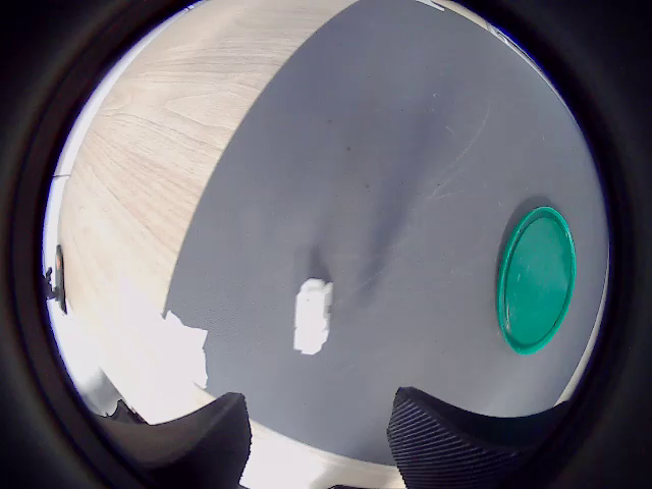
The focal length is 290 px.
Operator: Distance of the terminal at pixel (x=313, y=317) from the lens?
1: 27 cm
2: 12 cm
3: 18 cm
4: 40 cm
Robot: 2: 12 cm
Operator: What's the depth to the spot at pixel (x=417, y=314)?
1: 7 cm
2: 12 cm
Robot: 2: 12 cm
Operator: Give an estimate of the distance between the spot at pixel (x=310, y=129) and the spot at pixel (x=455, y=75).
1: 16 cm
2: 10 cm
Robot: 2: 10 cm
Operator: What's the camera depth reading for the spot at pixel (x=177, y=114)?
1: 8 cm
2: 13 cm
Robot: 2: 13 cm
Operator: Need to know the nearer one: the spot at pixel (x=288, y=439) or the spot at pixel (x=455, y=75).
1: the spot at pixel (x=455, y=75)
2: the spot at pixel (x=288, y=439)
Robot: 1: the spot at pixel (x=455, y=75)
